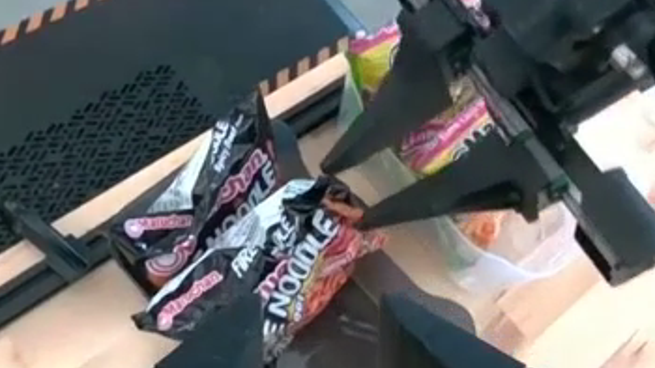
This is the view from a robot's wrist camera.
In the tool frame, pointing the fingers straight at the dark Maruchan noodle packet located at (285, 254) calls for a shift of 0.1cm right and 7.4cm down.
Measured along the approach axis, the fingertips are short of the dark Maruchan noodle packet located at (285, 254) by 20.1cm.
